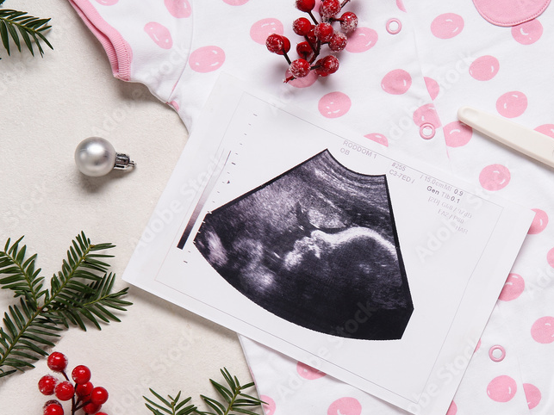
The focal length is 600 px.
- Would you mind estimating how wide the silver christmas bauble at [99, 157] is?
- 0.9 in
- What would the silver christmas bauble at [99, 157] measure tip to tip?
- 1.4 in
